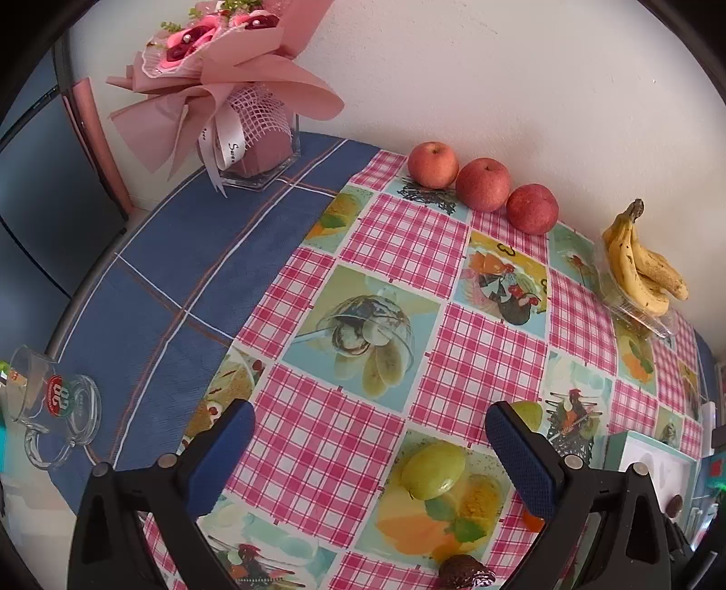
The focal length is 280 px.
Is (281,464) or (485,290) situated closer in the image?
(281,464)

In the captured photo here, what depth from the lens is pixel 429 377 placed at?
238 millimetres

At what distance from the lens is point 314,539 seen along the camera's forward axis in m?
0.169

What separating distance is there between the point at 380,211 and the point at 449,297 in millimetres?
137

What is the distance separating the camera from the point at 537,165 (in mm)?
318

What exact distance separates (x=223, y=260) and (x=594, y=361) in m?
0.448

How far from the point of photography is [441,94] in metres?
0.297

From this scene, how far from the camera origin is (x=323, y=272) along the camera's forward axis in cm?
28.0

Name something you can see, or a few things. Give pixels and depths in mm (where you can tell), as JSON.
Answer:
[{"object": "green fruit", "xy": [434, 471], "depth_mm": 172}, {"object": "dark brown fruit", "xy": [465, 573]}, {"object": "vase", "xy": [236, 95]}, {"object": "glass mug", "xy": [50, 408]}]

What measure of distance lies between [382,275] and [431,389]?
123 mm

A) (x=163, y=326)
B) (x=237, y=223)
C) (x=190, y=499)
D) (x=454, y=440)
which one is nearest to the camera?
(x=190, y=499)

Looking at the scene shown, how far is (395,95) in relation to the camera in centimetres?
32.4

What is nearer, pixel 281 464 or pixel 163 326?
pixel 281 464

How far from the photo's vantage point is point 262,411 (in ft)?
0.703

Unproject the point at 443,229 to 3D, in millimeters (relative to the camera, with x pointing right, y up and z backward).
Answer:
(91, 108, -313)

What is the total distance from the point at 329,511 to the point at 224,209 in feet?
1.211

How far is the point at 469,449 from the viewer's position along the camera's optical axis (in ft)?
0.689

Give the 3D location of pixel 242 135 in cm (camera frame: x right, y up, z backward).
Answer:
(-13.0, 19.0, -22.0)
